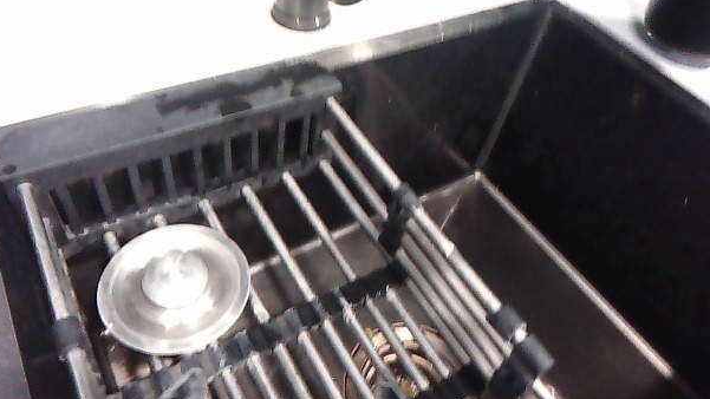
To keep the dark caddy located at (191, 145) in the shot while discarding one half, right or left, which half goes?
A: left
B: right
B: right
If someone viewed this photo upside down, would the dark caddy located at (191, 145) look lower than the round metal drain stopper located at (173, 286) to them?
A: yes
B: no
A: yes
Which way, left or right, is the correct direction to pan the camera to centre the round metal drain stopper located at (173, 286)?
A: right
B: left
B: left
